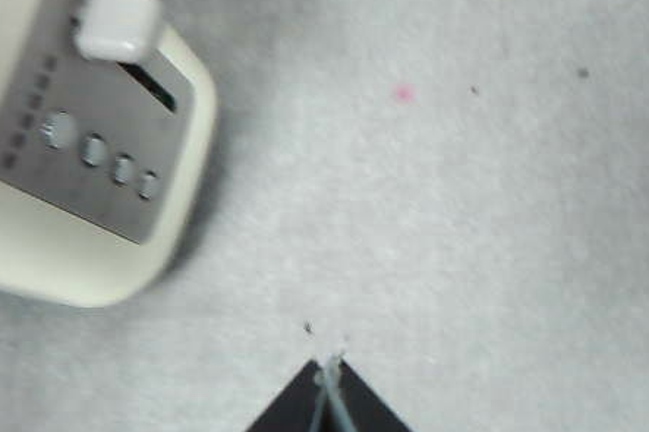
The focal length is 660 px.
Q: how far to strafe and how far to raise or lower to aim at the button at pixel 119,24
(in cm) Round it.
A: left 7 cm; up 6 cm
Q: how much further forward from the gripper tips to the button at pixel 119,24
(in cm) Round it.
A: about 12 cm
